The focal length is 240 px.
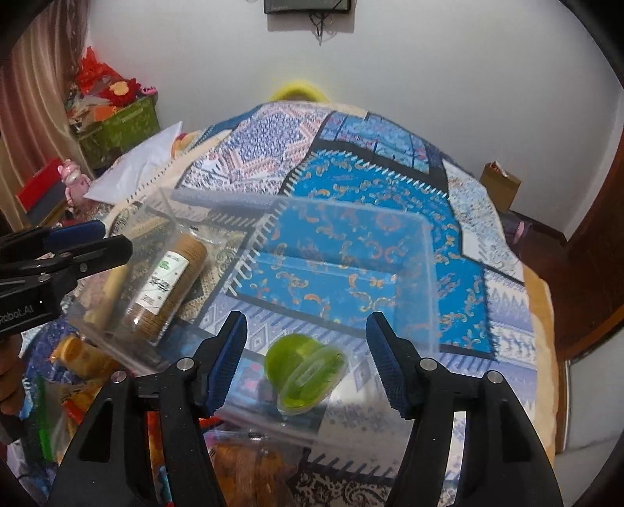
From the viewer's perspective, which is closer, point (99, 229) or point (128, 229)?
point (99, 229)

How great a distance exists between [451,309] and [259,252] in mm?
195

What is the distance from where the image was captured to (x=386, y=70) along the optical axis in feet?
2.708

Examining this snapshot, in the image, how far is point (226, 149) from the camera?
1.138ft

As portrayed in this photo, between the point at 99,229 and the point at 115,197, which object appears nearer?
the point at 99,229

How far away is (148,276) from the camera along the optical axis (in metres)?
0.207

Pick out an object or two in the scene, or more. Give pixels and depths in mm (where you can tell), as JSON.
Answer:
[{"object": "green jelly cup", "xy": [302, 369]}, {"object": "green storage box", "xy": [121, 129], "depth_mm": 945}, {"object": "clear plastic bin", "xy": [425, 281]}]

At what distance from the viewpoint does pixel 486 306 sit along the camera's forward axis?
0.630 feet

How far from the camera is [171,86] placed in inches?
40.90

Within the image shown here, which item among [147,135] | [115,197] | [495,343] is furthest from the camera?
[147,135]

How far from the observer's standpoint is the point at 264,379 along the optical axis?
165mm

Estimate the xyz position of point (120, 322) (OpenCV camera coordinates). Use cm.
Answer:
(-20.0, 6.9, 19.8)

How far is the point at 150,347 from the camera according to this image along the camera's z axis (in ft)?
0.589

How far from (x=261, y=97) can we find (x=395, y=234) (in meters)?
1.262

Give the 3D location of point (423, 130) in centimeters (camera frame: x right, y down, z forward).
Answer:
(61.1, -65.9, 100.8)

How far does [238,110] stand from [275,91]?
10.06 inches

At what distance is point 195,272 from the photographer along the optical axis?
8.19 inches

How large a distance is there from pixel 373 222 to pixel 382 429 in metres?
0.160
